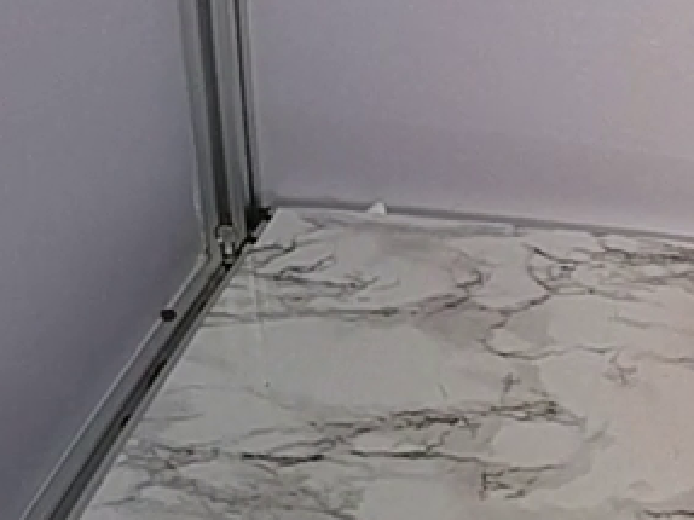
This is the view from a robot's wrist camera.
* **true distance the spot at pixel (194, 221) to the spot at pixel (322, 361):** 18.6 centimetres.
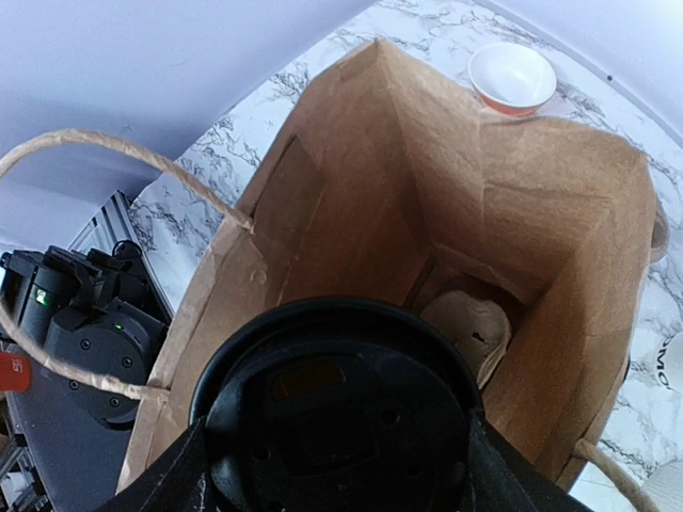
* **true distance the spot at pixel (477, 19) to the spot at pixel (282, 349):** 63.9 centimetres.
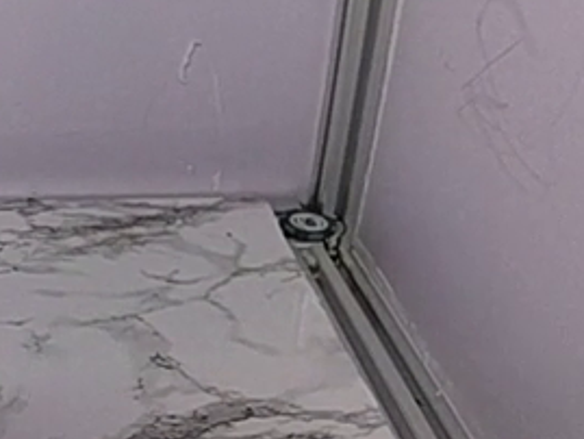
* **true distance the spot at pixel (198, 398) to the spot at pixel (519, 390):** 15.4 centimetres.
